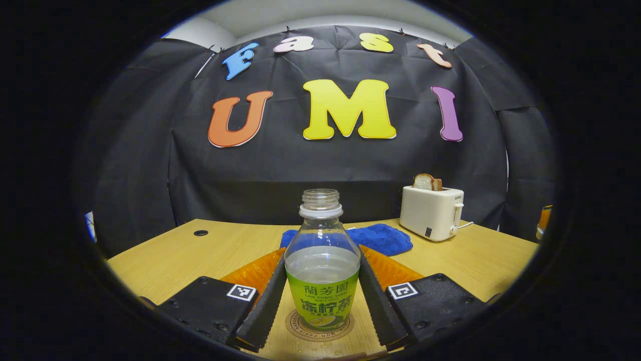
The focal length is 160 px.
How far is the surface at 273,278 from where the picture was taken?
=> 0.086 m
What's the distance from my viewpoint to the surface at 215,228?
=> 0.437 m
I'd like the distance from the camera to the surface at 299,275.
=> 0.091 m
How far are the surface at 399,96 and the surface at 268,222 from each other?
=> 0.731 m
